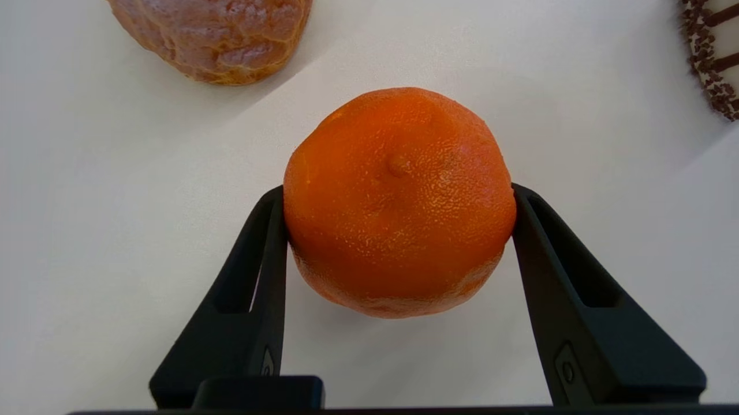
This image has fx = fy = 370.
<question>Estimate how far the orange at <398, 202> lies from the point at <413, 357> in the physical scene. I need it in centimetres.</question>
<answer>11.5 cm</answer>
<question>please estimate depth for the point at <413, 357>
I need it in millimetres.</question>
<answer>177 mm</answer>
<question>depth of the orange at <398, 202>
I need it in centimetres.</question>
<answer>8.9 cm</answer>
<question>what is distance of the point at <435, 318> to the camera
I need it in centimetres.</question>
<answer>17.8 cm</answer>
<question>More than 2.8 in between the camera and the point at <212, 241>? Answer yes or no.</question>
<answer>Yes</answer>
